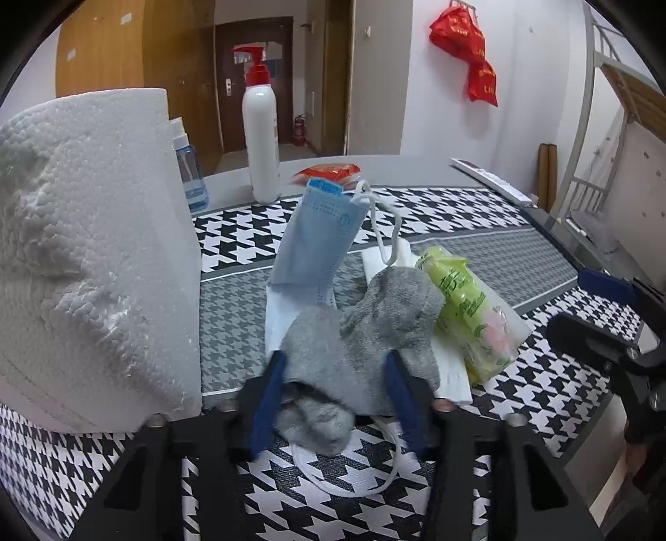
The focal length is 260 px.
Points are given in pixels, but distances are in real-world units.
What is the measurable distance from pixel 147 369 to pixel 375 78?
5.760 ft

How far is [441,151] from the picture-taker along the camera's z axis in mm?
1237

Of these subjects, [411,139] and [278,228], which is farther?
[411,139]

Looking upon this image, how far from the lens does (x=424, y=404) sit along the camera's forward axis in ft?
0.256

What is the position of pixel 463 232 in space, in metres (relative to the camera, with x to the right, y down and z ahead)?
(0.147, -0.066, 0.264)

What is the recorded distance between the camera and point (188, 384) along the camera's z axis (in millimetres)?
112

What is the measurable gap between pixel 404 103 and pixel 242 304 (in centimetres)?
133.4

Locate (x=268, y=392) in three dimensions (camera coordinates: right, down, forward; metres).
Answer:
(-0.024, 0.038, 0.087)

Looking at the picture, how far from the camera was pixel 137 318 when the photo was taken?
76mm

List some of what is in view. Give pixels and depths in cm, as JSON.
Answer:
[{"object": "green-yellow plastic tissue packet", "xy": [470, 312], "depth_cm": 12.3}, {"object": "crumpled grey knitted sock", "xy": [362, 329], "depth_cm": 13.7}, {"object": "black-and-white houndstooth table mat", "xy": [541, 375], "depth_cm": 13.8}]

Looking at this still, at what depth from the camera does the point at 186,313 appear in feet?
0.458

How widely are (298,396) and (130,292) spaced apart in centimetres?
8.3

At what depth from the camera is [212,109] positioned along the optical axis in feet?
7.418

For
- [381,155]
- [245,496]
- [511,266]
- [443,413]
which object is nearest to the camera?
[443,413]

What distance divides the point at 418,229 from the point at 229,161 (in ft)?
10.666

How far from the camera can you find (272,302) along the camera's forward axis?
17.5 centimetres

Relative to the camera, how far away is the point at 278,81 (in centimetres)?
256.9

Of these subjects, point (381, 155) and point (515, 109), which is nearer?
point (381, 155)
